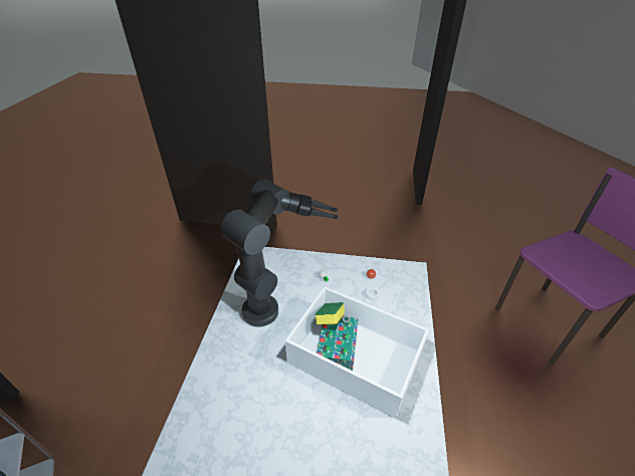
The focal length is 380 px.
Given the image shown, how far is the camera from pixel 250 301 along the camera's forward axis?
4.346 feet

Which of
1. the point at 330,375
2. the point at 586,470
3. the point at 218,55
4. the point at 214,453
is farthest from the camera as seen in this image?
the point at 218,55

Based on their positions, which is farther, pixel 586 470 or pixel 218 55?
pixel 218 55

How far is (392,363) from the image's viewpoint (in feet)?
4.104

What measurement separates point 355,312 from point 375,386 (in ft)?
1.022

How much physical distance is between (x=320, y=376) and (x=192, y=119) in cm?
179.9

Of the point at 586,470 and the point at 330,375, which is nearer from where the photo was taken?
the point at 330,375

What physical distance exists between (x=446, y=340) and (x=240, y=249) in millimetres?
1414

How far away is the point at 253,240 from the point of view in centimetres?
111.0

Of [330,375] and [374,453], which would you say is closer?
[374,453]

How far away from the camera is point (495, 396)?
1828 mm

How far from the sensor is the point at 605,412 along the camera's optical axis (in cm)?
176.9

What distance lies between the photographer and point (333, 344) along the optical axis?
48.52 inches

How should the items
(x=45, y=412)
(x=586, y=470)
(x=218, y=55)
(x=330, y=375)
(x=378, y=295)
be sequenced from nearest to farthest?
(x=330, y=375)
(x=378, y=295)
(x=586, y=470)
(x=45, y=412)
(x=218, y=55)

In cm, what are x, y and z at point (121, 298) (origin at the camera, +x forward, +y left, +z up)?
(229.2, 119.1, -37.1)

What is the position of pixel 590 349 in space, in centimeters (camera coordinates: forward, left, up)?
(202.5, -145.8, -60.0)

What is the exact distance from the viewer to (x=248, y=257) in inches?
46.08

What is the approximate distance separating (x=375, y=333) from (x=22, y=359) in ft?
6.182

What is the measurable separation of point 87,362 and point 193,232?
3.614 ft

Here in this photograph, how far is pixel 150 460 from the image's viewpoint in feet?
3.368

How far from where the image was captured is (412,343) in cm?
128.2

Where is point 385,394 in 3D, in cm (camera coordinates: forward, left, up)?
(106.8, -19.2, -44.2)

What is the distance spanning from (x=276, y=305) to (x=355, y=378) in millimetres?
423
